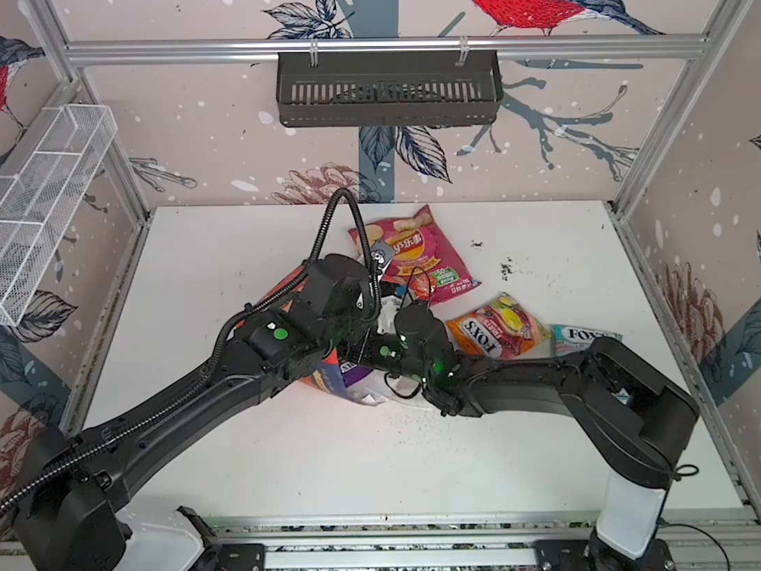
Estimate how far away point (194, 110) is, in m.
1.072
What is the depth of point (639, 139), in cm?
112.9
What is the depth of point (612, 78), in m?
1.019
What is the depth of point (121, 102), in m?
1.055
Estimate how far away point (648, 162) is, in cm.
115.0
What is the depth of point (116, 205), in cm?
119.2
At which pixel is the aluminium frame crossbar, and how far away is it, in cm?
(74, 53), 94.2 cm
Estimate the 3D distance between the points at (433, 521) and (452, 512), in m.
0.033
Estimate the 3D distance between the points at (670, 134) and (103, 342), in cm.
128.4
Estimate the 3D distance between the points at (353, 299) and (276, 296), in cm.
9.1
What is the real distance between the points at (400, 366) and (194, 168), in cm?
72.3
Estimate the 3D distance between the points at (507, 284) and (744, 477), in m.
0.522
